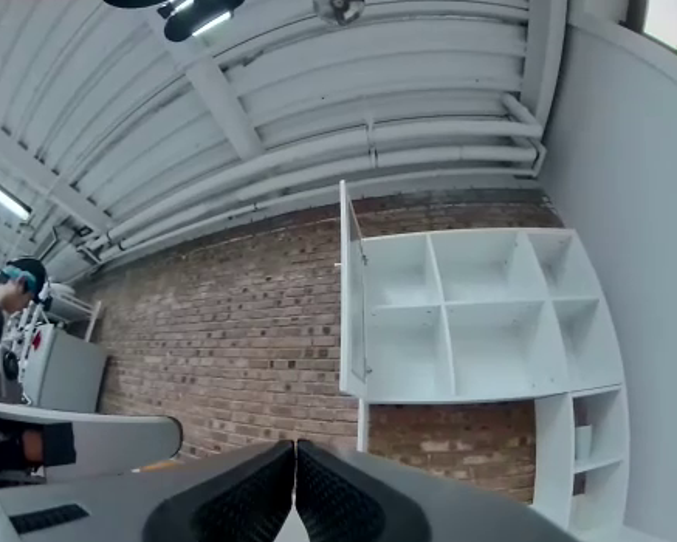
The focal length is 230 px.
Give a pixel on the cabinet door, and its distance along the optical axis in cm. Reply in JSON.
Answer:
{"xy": [352, 307], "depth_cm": 58.0}

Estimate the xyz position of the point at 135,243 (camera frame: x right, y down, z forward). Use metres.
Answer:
(-1.855, -0.351, 1.729)

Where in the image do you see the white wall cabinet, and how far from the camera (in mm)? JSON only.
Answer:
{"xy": [485, 304], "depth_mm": 801}

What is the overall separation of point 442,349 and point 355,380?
408mm

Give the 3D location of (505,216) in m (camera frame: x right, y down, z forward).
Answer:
(1.053, -0.380, 1.390)

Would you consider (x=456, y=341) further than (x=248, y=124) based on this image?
No

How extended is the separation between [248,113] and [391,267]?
4.529 feet

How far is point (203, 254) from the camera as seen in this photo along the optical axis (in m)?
1.699

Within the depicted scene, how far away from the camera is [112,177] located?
155.2 cm

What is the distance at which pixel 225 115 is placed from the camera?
1234 millimetres

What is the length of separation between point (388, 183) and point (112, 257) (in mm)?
2707

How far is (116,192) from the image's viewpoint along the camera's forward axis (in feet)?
5.556

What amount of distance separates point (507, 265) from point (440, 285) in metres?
0.496

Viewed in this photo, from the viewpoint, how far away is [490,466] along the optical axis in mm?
698

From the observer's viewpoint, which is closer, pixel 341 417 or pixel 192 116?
pixel 341 417

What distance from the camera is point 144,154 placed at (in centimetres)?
148.5

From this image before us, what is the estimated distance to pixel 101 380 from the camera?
1223 mm

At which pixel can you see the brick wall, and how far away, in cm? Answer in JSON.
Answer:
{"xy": [220, 338], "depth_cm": 124.2}

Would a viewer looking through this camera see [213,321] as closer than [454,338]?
No

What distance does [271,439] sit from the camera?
2.896ft
